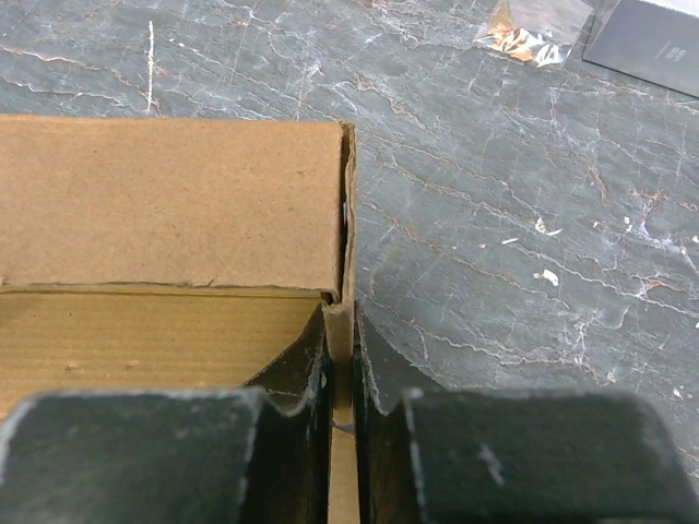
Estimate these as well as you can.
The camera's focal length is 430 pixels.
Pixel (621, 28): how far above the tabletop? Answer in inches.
0.9

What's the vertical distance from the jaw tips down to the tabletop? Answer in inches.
1.0

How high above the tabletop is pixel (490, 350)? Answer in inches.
0.0

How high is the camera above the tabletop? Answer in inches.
6.7

